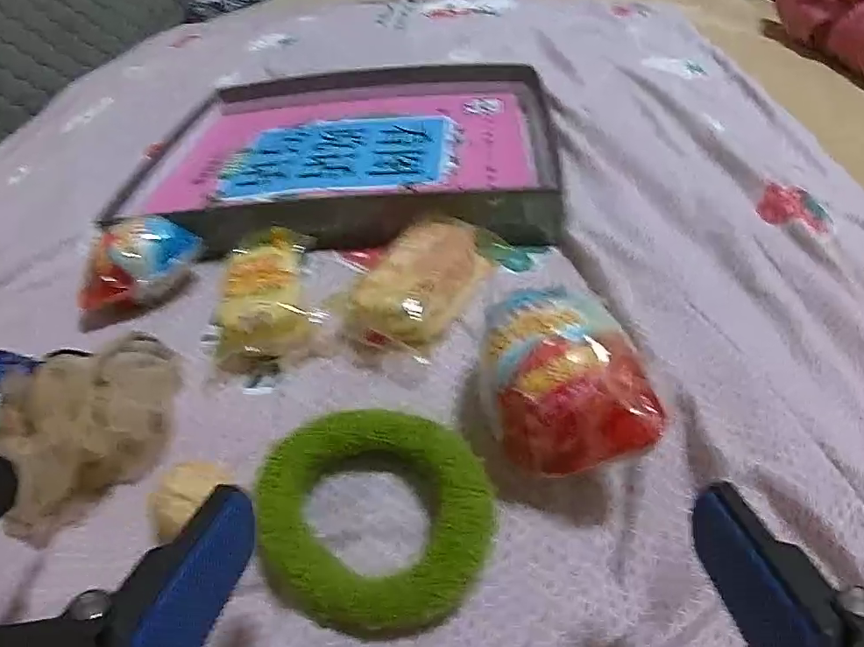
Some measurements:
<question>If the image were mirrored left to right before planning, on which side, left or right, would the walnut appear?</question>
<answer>right</answer>
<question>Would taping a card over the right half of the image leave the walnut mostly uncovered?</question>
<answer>yes</answer>
